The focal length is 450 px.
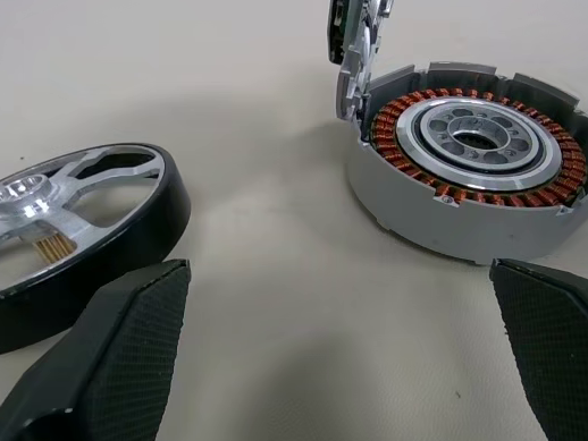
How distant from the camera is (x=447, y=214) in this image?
0.14 metres

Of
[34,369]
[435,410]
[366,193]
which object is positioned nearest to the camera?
[34,369]

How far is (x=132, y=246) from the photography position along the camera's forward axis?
0.13 m

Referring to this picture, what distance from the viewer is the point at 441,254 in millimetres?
157

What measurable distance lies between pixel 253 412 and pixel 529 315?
0.07 meters

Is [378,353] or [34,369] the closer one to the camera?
[34,369]

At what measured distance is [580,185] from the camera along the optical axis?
152 millimetres

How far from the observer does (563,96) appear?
17.7 cm

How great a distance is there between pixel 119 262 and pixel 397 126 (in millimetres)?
107

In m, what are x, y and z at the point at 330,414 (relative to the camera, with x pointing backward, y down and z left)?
(-0.115, 0.051, -0.010)

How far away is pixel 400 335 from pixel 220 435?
5.9 centimetres

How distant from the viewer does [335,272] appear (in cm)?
15.2

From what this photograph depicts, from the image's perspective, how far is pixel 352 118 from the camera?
0.510 ft

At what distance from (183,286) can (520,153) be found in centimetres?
12.5

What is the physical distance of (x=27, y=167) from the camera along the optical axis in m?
0.20

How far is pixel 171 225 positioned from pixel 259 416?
0.07 meters

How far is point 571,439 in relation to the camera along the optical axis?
0.07m

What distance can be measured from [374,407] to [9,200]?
12.7 centimetres

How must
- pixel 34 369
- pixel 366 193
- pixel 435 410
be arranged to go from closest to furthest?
pixel 34 369
pixel 435 410
pixel 366 193

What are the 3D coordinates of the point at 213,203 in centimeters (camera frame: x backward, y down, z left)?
(-17.6, -0.6, 3.1)

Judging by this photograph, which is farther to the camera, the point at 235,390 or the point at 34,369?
the point at 235,390

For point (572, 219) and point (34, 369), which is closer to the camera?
point (34, 369)

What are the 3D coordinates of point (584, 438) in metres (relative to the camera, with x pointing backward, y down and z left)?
(-0.067, 0.034, -0.045)
